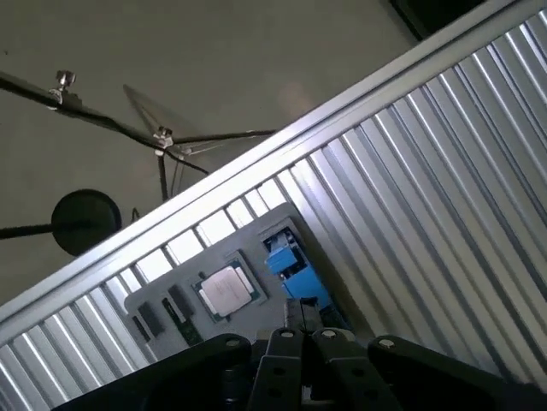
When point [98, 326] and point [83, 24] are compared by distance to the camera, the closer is point [98, 326].
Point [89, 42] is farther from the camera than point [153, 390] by 107 centimeters.
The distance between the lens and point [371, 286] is 36 centimeters.
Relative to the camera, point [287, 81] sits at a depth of 115 centimeters.
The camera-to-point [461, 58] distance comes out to 36 centimeters.
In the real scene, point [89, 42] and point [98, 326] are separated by 116 centimeters, point to point.
